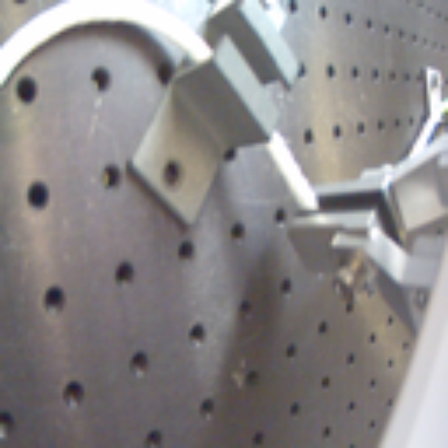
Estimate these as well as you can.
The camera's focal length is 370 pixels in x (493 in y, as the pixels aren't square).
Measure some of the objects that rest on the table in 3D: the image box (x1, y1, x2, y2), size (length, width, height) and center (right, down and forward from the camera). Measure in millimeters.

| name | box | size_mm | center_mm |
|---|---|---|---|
| grey metal angle bracket | [130, 38, 276, 224] | [37, 29, 29] | [-7, -21, 122] |

